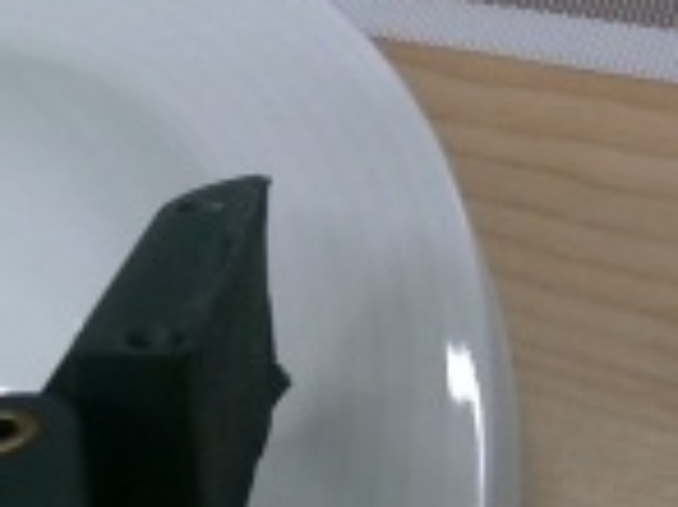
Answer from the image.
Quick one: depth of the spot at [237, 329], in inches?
3.3 in.
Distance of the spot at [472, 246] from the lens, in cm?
12.7 cm.
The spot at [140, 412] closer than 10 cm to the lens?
Yes.
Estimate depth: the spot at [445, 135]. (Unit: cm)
19.8 cm.
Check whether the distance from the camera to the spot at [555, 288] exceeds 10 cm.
Yes.
